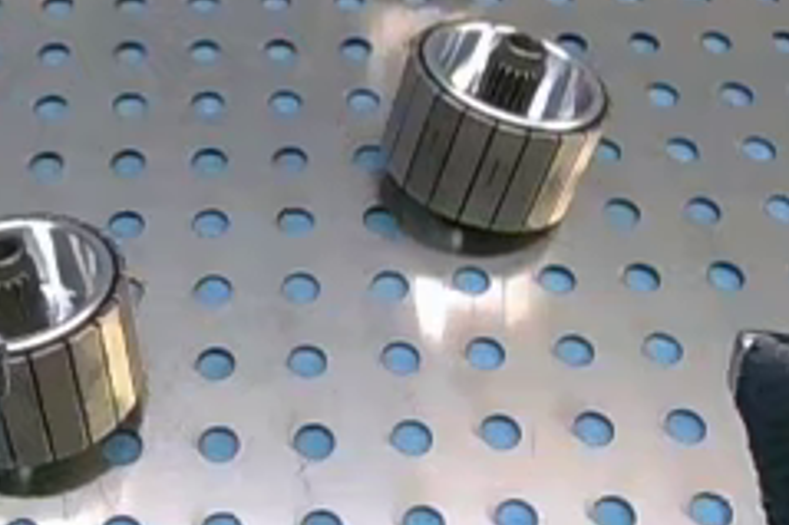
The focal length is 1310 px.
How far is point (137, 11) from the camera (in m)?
0.272
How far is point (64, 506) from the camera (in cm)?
19.6
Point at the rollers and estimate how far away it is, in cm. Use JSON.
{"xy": [496, 123], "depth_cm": 21.1}
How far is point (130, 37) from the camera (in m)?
0.264
